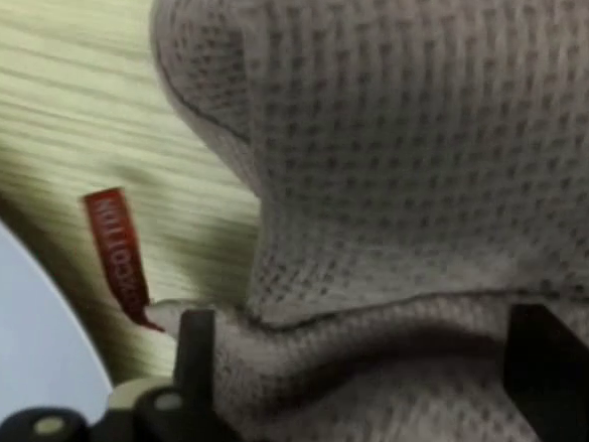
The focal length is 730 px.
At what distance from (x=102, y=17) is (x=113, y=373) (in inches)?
4.33

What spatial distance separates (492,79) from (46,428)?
0.330 ft

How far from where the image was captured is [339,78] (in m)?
0.141

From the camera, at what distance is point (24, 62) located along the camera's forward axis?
0.205 metres

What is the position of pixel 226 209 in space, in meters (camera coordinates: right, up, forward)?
(-0.020, 0.003, 0.214)

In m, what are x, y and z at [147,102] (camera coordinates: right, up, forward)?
(-0.042, 0.033, 0.206)

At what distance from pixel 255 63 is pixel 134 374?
128mm

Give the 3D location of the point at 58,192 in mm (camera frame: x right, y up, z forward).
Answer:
(-71, 9, 216)

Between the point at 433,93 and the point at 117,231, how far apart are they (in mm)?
97

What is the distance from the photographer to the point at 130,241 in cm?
20.1

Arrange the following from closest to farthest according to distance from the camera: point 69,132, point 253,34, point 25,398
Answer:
point 253,34 < point 69,132 < point 25,398

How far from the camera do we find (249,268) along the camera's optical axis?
21.8 centimetres

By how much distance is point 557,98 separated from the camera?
14.5 centimetres

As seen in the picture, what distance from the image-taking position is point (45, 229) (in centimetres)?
21.9

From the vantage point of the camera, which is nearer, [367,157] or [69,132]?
[367,157]

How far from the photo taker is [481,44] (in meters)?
0.142

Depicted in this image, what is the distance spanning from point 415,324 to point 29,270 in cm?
11.2

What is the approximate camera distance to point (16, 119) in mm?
210

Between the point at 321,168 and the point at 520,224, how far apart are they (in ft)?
0.143

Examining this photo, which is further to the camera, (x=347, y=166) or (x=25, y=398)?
(x=25, y=398)

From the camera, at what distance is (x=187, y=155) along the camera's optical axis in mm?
210

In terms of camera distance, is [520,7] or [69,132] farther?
[69,132]

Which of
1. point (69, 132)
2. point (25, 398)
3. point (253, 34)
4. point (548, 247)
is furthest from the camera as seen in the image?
point (25, 398)
